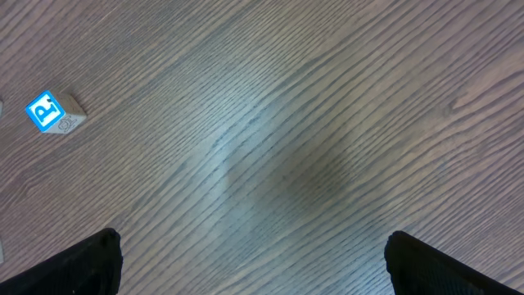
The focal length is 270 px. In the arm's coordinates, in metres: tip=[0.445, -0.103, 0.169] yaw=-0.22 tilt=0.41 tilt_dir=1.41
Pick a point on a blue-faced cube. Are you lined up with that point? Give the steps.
Blue-faced cube: pixel (55, 111)
Going straight down, the gripper lands at: (265, 177)
Error right in the image ~ -0.198 m
Error up in the image ~ 0.063 m
Image right, in the arm's axes = (cos(yaw), sin(yaw)) = (cos(-0.22), sin(-0.22)) = (0.976, -0.218)
Image up, in the arm's axes = (-sin(yaw), cos(yaw)) = (0.218, 0.976)
Move = error right * image right + error up * image up = -0.198 * (0.976, -0.218) + 0.063 * (0.218, 0.976) = (-0.180, 0.105) m
New position = tip + move = (0.445, -0.103) + (-0.180, 0.105) = (0.265, 0.002) m
Distance to move = sqrt((-0.180)**2 + 0.105**2) = 0.208 m
Lined up (within 0.02 m)? 0.208 >= 0.02, so no
